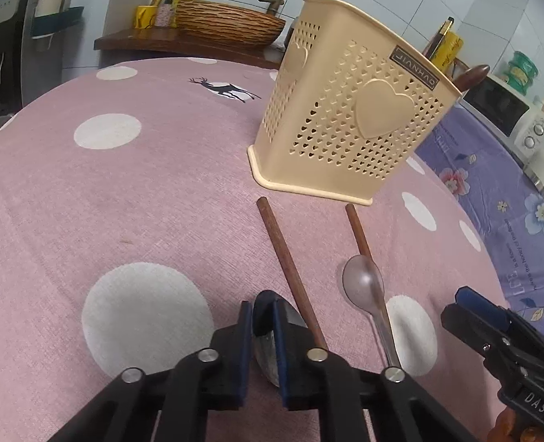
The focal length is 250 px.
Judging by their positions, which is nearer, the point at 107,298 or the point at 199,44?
the point at 107,298

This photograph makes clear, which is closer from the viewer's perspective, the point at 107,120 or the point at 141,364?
the point at 141,364

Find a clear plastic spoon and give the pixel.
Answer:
(362,281)

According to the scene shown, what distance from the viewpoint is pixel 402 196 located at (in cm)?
31.1

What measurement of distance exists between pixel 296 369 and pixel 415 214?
0.962 feet

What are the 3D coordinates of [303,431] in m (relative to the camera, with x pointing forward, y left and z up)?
(0.092, -0.017, -0.105)

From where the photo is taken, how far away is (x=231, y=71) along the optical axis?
1.367 feet

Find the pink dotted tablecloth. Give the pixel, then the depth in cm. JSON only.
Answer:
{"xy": [99, 198], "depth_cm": 13.9}

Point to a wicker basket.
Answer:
(228,21)

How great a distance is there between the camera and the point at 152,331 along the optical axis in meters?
0.103

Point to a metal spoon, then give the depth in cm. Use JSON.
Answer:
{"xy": [265, 357], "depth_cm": 10.7}

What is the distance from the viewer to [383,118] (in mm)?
167

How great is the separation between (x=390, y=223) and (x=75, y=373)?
0.946 ft

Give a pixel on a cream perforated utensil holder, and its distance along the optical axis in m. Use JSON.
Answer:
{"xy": [348, 121], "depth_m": 0.168}

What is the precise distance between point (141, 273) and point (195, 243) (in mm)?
39

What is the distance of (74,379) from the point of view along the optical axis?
0.069 metres

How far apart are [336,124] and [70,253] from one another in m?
0.194

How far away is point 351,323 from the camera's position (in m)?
0.148

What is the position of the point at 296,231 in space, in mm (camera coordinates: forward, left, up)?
(184, -18, -8)

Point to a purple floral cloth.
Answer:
(507,198)

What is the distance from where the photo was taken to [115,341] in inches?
3.59

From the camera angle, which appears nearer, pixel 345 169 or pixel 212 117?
pixel 345 169

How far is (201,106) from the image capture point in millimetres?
271
